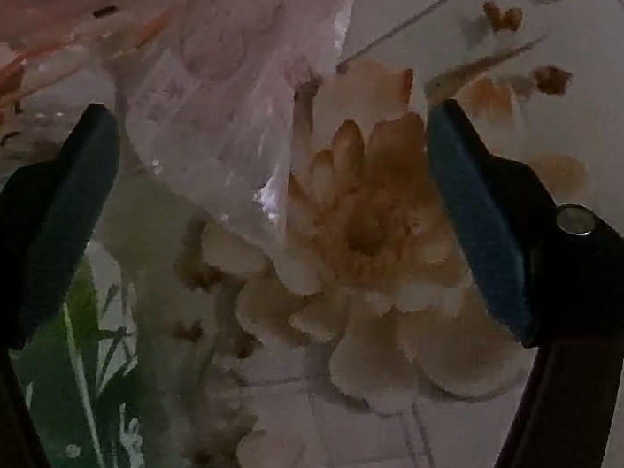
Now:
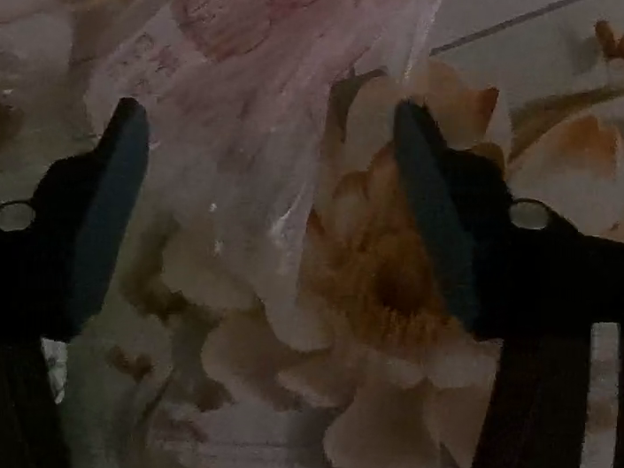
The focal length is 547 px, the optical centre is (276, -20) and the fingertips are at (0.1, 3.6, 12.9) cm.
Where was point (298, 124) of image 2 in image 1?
[271, 120]
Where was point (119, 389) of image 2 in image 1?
[181, 354]
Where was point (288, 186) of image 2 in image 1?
[272, 168]
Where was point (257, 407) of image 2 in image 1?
[279, 348]
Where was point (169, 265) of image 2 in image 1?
[206, 245]
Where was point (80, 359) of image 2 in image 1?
[149, 333]
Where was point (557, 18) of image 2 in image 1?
[452, 6]
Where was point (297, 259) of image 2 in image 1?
[284, 222]
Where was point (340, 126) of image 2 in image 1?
[308, 119]
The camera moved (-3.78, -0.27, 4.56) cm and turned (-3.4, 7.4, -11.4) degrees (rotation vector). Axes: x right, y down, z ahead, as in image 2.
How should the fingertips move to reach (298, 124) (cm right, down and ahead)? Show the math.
Same point in image 1: (271, 120)
Lens distortion: small
Without the rotation = (271, 120) rotated by (3.4, -7.4, 11.4) degrees = (176, 77)
Disparity in x = 176 - 298 = -122 px
Pixels from centre = 176 - 276 = -100 px
Depth = (focal length * move right - pixels from centre * move ahead) / disparity = (547 * (-3.78) - (-100) * 4.56) / (-122) = (-2067.66 - (-456)) / (-122) = -1611.66 / (-122) = 13.2 cm
Right of the camera = (x - centre x) * depth / focal length = (298 - 276) * 13.2 / 547 = 0.5 cm
Down from the camera = (y - centre y) * depth / focal length = (124 - (-20)) * 13.2 / 547 = 3.5 cm
Offset = (right, down, depth) - fingertips = (0.5, 3.5, 13.2) - (0.1, 3.6, 12.9) = (0.4, -0.1, 0.3) cm
If I closed now, would that point be between the fingertips? yes
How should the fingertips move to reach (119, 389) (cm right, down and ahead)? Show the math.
Same point in image 1: (181, 354)
Lens distortion: too large to triangulate
Estimated depth: about 12.8 cm
Right of the camera: about -4.9 cm
Down from the camera: about 12.7 cm
Offset = (right, down, depth) - fingertips = (-4.9, 12.7, 12.8) - (0.1, 3.6, 12.9) = (-5.0, 9.1, -0.1) cm
If I closed now, would that point be between the fingertips? no
